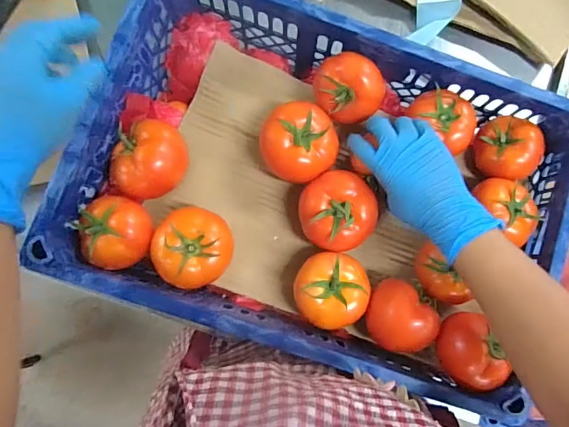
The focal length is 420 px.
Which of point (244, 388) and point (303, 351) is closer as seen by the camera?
point (244, 388)

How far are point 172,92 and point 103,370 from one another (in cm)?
113.1

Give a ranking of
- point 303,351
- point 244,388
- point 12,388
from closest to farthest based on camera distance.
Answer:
point 244,388
point 12,388
point 303,351

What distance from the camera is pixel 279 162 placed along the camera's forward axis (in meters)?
0.460

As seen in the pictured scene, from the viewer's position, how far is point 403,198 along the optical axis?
0.406 m

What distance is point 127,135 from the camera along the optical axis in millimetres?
449

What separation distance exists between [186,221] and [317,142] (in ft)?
0.516

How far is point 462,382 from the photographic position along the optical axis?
408 millimetres

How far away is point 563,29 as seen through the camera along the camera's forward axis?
22.67 inches

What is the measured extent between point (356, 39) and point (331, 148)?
11.7cm

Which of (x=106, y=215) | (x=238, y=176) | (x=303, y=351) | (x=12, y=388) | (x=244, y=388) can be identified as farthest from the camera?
(x=238, y=176)

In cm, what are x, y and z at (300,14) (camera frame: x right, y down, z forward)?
(1.8, -20.6, 43.7)

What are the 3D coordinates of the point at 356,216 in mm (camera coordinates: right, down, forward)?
(78, 3, 441)

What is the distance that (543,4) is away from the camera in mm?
581

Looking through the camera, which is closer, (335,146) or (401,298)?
(401,298)

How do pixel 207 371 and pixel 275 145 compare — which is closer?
pixel 207 371

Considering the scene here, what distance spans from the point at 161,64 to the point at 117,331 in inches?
42.85

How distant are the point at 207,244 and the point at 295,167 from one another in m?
0.122

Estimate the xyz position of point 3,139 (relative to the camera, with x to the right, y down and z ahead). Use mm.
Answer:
(-182, -48, 295)

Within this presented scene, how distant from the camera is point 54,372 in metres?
1.298

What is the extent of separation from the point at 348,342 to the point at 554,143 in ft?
1.088

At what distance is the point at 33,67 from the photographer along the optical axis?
308 mm

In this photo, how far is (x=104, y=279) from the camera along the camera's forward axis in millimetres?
403
